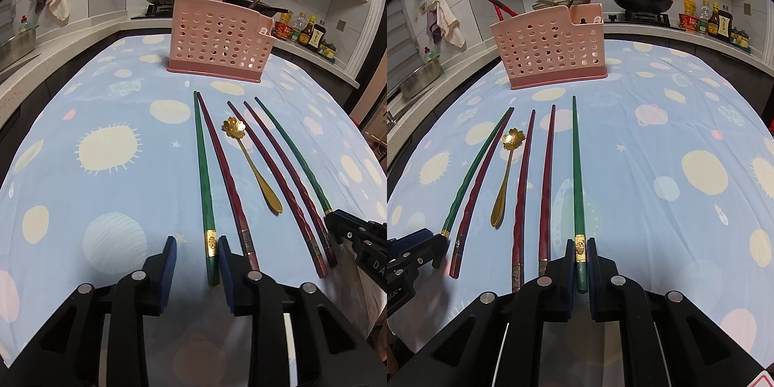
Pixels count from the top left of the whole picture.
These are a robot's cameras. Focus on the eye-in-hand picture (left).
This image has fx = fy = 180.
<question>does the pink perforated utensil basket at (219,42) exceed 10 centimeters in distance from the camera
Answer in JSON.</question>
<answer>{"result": true}</answer>
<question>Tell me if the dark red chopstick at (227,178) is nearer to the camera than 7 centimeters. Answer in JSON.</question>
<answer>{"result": false}</answer>
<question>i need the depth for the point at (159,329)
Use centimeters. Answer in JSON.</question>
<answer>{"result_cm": 9.3}</answer>
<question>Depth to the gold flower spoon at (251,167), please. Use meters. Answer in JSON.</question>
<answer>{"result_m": 0.173}</answer>
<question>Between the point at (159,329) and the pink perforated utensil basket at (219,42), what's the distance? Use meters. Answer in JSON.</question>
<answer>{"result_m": 0.366}</answer>
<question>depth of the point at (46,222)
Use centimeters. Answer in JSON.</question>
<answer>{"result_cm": 11.6}</answer>
